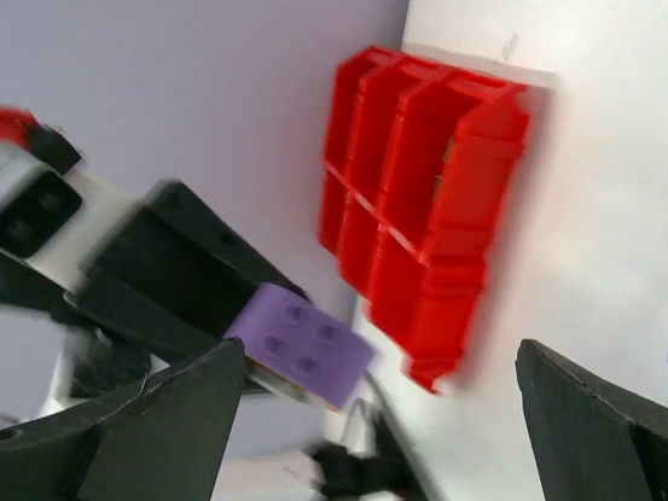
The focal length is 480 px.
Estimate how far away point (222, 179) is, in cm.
70.5
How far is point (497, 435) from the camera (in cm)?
50.9
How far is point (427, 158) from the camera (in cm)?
52.9
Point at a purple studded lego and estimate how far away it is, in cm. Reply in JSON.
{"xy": [301, 344], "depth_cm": 20.3}
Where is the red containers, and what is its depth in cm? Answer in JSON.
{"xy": [423, 205], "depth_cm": 55.5}
